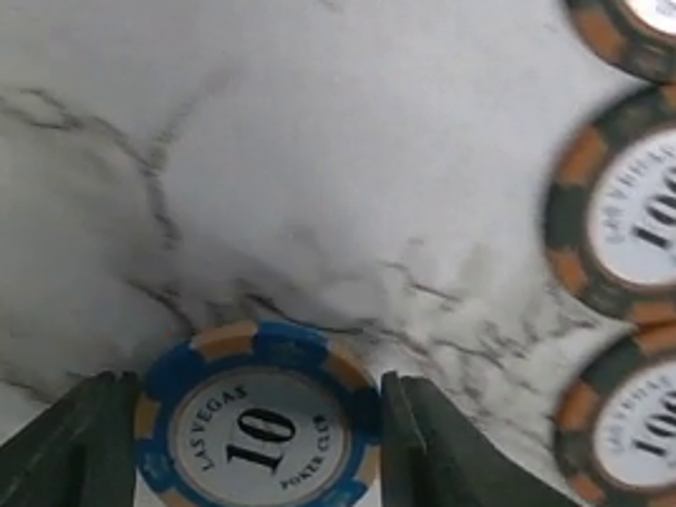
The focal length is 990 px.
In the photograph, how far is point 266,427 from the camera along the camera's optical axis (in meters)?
0.146

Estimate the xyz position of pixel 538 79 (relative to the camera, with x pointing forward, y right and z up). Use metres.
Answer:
(0.145, 0.029, 0.025)

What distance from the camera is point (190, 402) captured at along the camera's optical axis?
144 millimetres

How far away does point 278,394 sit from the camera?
0.474 ft

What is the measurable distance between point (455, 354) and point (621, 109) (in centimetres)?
4.6

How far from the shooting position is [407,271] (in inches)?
6.04

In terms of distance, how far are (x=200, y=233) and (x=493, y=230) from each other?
0.148 ft

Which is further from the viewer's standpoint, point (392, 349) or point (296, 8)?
point (392, 349)

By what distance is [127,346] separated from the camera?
0.148 m

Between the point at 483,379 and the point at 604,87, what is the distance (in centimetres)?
5.1

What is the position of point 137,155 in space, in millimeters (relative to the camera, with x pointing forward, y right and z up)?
(136, -28, 14)

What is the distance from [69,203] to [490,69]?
6.3cm

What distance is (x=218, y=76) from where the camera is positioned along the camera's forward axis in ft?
0.440

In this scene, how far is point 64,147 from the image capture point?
0.133 metres

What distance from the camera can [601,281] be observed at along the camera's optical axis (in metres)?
0.161

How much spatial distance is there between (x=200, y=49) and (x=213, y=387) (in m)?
0.048

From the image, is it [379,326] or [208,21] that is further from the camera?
[379,326]

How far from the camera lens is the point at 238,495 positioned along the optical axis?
0.150 meters

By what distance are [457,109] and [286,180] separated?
1.05 inches

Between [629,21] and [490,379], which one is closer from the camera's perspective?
[629,21]

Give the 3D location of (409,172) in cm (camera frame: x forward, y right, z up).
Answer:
(14.7, 1.0, 1.2)
